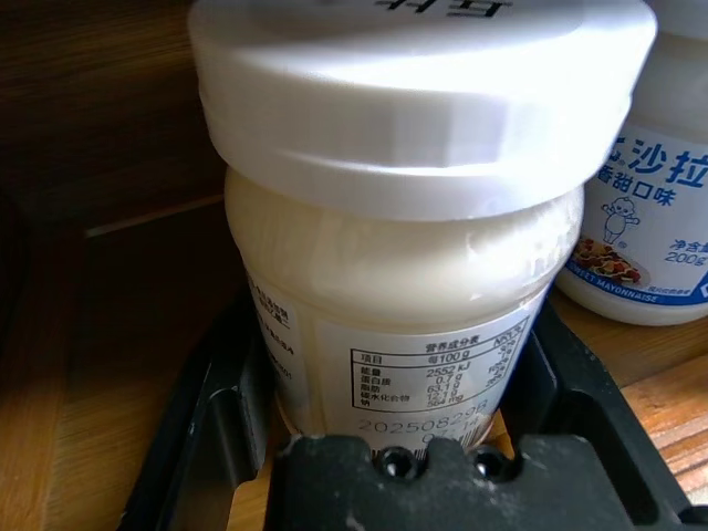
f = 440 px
- Does pixel [664, 157] fall at a range of less than 4 centimeters from the camera?
- nope
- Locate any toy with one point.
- not in the image
